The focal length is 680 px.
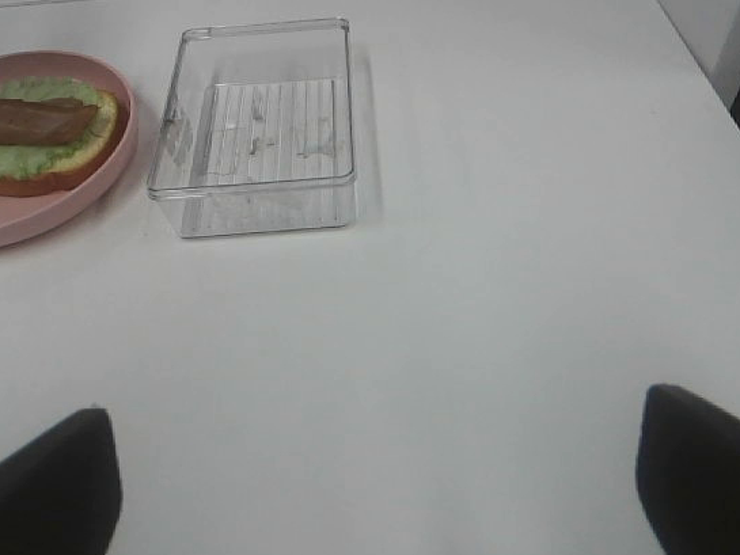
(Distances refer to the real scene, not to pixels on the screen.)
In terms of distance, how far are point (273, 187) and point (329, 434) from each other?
0.16 m

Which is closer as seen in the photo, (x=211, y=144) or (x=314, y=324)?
(x=314, y=324)

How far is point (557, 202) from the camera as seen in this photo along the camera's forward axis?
1.538ft

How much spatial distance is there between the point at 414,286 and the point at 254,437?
0.445 ft

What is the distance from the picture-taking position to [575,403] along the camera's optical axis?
374 mm

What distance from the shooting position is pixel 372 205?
0.48m

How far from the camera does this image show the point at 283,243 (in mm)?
459

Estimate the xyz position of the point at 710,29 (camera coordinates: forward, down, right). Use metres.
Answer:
(0.532, -0.193, 0.265)

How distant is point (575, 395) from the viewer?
37.7 cm

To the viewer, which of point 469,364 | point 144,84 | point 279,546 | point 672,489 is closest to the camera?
point 672,489

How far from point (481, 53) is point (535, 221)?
19.8 cm

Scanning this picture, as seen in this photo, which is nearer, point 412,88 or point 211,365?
point 211,365

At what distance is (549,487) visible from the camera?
34.7cm

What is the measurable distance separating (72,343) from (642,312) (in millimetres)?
345

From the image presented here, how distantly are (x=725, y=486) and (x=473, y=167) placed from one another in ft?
1.36

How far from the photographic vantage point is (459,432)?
1.206 ft

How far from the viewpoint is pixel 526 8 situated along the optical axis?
61.9 centimetres

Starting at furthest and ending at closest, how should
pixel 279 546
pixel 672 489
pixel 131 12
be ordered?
pixel 131 12 → pixel 279 546 → pixel 672 489

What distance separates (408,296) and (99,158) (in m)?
0.25

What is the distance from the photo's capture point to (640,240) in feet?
1.46

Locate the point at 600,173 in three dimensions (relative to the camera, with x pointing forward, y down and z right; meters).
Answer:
(0.484, -0.074, 0.164)

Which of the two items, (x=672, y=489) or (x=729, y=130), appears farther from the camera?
(x=729, y=130)

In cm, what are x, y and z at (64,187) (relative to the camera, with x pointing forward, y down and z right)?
(48.8, -6.4, -21.9)
